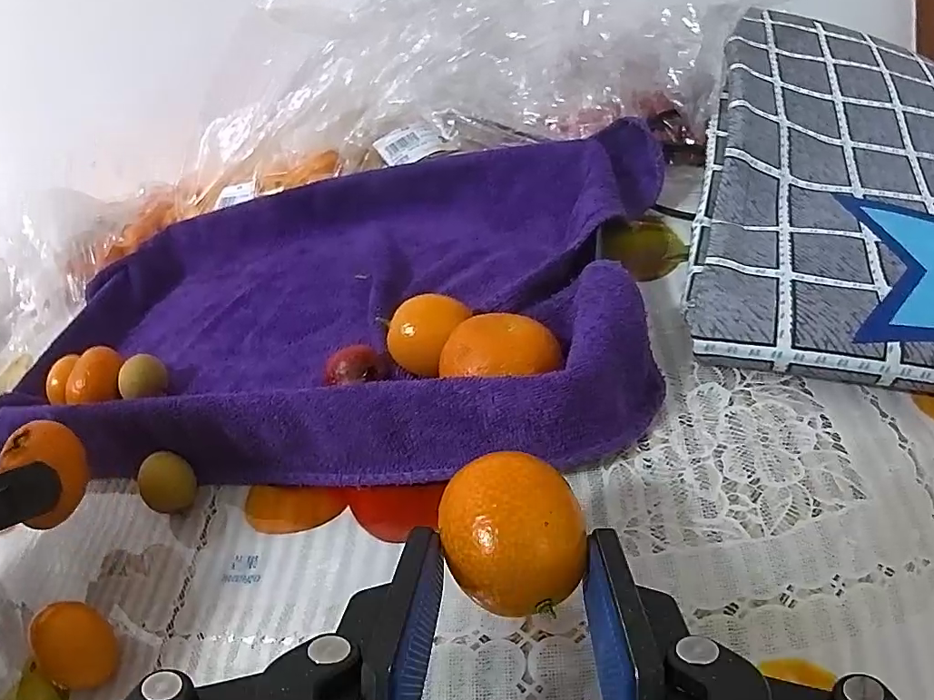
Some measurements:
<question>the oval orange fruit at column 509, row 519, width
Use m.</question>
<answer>0.029 meters</answer>
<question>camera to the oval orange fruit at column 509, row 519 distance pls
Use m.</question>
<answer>0.108 meters</answer>
